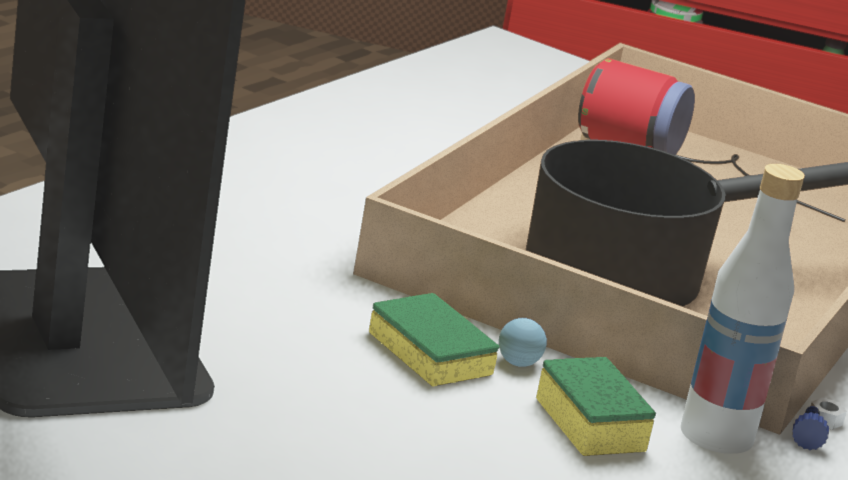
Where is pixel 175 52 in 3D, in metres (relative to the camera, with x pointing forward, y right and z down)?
(1.313, -0.163, -0.123)

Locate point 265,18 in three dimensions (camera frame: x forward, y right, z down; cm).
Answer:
(445.7, -35.2, -49.2)

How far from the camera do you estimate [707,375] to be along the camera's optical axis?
156.8 centimetres

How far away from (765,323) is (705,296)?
0.302 metres

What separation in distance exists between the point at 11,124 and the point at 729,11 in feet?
4.739

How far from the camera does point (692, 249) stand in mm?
1779

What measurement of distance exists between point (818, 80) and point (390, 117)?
92.6 cm

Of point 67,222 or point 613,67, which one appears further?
point 613,67

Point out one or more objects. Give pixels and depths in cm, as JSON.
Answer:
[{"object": "bolt", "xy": [810, 429], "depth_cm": 160.4}, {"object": "nut", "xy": [831, 412], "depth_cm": 164.7}]

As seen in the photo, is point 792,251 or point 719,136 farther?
point 719,136

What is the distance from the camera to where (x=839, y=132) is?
2.150m

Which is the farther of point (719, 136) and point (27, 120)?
point (719, 136)

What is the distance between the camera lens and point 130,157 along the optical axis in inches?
55.67

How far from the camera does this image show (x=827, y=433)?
1602 millimetres

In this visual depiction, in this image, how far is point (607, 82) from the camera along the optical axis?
199.0 centimetres

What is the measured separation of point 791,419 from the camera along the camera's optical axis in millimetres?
1652

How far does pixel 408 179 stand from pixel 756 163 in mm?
534

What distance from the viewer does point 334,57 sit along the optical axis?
4305 millimetres
